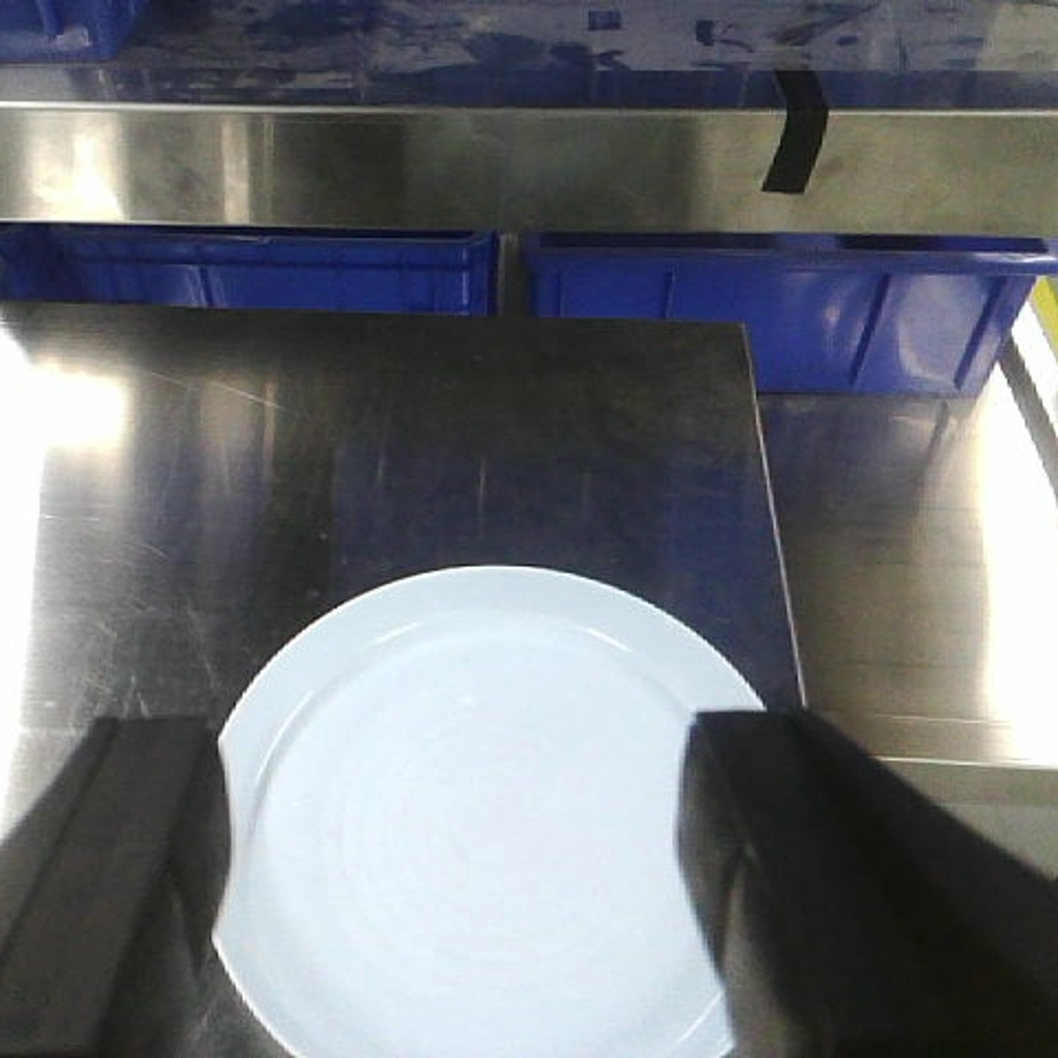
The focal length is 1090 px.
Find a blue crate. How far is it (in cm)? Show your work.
Position in the image: (153, 265)
Endpoints: (68, 265), (491, 274)
Apparent size = sqrt((491 - 68)^2 + (274 - 265)^2) = 423 px
True size: about 38.1 cm
Depth = focal length * true size / apparent size = 1090 * 38.1 / 423 = 98.2 cm
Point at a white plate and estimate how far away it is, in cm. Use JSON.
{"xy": [457, 759], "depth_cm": 36.1}
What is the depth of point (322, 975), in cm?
31.3
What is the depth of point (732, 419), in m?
0.47
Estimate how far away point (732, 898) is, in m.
0.09
